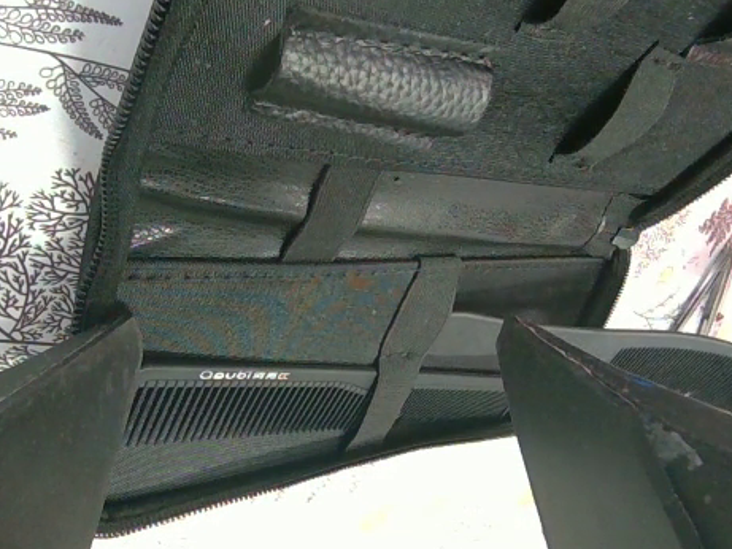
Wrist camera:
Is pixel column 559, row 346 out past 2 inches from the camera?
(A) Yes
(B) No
(A) Yes
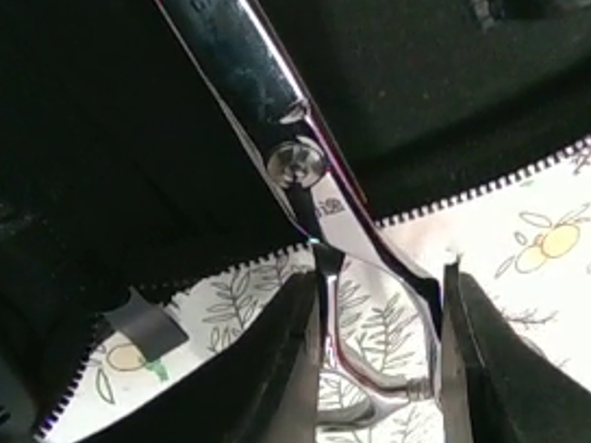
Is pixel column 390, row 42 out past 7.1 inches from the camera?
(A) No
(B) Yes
(A) No
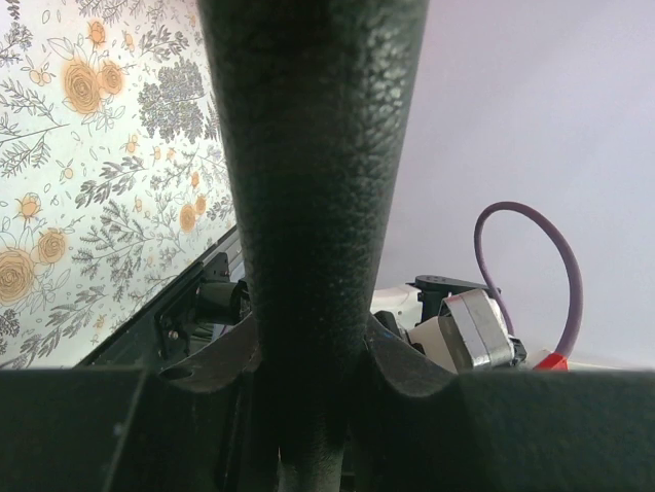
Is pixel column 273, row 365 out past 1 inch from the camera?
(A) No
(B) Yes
(B) Yes
